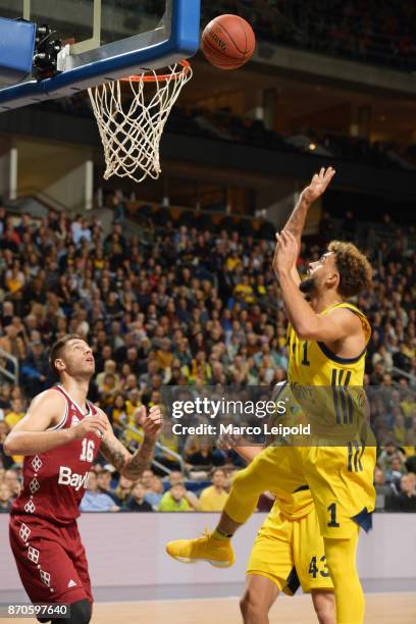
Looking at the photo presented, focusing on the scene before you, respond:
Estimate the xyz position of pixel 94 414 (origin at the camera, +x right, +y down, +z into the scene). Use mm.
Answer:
(-591, 532, 9369)

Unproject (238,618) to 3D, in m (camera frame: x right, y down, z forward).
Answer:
(0.23, 2.31, 13.62)

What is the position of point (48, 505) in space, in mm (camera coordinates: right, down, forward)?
(-791, 957, 8935)

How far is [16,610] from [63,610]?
2861 millimetres

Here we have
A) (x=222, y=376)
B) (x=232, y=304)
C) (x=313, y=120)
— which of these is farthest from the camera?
(x=313, y=120)

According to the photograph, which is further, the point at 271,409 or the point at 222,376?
the point at 222,376

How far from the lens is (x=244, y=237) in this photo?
34485 millimetres

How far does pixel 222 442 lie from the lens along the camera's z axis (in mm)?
9582

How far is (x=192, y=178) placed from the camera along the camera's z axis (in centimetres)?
3926

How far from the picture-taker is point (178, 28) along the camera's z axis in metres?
8.97

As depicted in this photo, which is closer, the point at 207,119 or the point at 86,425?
the point at 86,425

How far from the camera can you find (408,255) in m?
36.4

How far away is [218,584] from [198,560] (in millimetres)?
7392

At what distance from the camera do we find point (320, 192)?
832cm

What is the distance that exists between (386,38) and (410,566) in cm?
2285

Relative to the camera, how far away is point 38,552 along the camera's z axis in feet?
28.7

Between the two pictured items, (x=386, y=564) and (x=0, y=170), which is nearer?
(x=386, y=564)

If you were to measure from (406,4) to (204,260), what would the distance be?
1521 centimetres

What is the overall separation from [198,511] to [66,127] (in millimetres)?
16462

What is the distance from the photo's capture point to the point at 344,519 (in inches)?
320

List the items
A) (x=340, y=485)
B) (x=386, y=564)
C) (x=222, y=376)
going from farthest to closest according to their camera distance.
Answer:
(x=222, y=376), (x=386, y=564), (x=340, y=485)

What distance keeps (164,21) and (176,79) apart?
12.0 feet

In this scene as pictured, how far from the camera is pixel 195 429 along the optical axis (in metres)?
9.99
